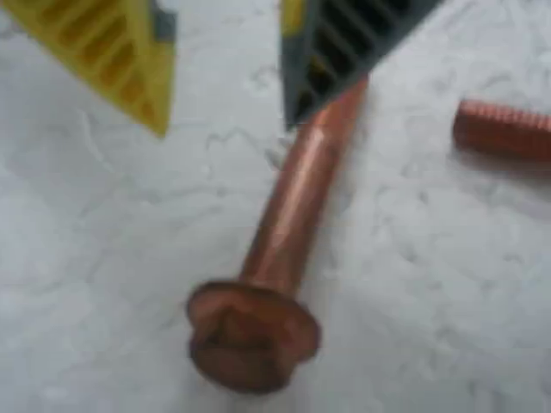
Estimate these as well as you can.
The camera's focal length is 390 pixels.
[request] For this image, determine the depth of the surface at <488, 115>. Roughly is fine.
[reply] roughly 13 centimetres
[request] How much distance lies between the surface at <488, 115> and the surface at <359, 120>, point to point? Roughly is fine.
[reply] roughly 4 centimetres
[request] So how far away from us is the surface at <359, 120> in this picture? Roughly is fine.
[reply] roughly 14 centimetres
